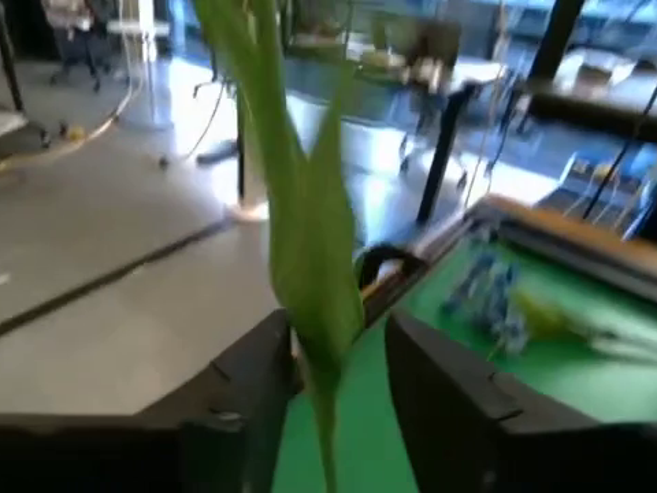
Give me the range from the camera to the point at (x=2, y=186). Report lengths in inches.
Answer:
84.9
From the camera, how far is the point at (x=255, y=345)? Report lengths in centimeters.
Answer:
8.0
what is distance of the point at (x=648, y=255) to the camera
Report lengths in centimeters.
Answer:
60.6
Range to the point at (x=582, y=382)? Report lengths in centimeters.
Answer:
41.3
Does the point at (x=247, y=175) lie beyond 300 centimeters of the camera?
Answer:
nope
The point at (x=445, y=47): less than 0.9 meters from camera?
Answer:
nope
